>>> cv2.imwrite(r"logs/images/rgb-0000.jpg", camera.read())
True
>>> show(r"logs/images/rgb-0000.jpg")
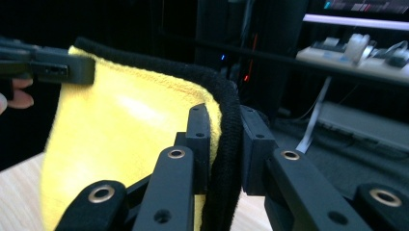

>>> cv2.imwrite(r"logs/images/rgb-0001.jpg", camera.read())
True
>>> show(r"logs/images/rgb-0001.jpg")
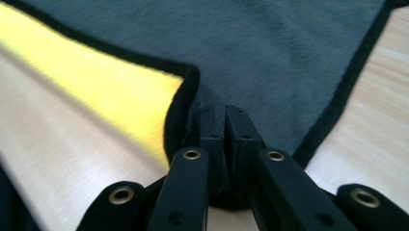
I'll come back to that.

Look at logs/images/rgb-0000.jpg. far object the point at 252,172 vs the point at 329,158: The point at 329,158.
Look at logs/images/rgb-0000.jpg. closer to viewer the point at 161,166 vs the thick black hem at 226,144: The point at 161,166.
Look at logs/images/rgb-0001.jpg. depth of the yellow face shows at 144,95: 15.0 centimeters.
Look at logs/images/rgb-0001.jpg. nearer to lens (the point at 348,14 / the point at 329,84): The point at 329,84.
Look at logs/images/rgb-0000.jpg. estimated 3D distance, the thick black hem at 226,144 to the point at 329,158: 165.0 centimeters.
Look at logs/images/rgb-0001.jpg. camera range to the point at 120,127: 13.9 centimeters.
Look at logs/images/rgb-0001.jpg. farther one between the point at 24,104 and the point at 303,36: The point at 303,36.
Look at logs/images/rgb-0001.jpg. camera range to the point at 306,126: 13.3 centimeters.
